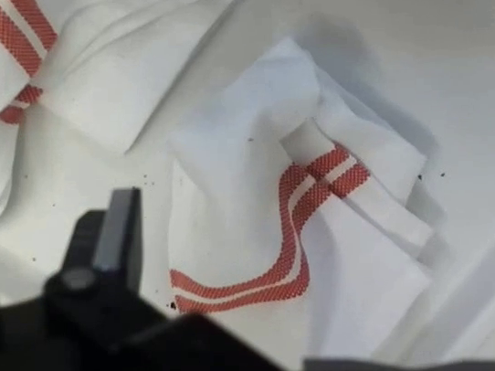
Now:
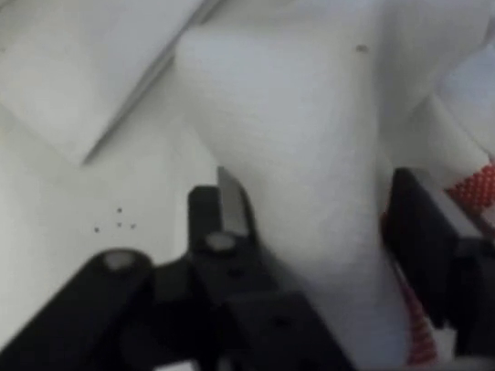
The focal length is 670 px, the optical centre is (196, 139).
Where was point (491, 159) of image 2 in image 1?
[336, 145]
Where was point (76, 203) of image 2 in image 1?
[121, 173]
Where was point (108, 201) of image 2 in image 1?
[139, 171]
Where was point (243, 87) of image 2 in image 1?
[208, 147]
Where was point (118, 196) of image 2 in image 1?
[144, 168]
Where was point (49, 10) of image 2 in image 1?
[97, 75]
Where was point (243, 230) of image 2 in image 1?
on the gripper
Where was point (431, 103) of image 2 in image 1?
[306, 124]
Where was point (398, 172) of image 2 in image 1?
[291, 155]
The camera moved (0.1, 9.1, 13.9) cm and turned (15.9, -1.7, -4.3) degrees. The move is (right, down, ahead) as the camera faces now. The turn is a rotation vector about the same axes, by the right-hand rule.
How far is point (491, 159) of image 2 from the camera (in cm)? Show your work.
Match in image 1: (336, 145)
Lens distortion: small
Without the rotation = (336, 145) rotated by (-15.9, 1.7, 4.3) degrees = (356, 349)
Disparity in y = 349 − 159 = 190 px
Pixels from centre = 349 − 139 = 210 px
Depth = (focal length × move down − pixels from centre × move ahead) / disparity = (670 × 9.1 − 210 × 13.9) / 190 = (6097 − 2919) / 190 = 3178 / 190 = 16.7 cm
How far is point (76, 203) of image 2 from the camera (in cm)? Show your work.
Match in image 1: (121, 173)
Lens distortion: small
Without the rotation = (121, 173) rotated by (-15.9, 1.7, 4.3) degrees = (128, 361)
Disparity in y = 361 − 203 = 158 px
Pixels from centre = 361 − 139 = 222 px
Depth = (focal length × move down − pixels from centre × move ahead) / disparity = (670 × 9.1 − 222 × 13.9) / 158 = (6097 − 3085.8) / 158 = 3011.2 / 158 = 19.1 cm
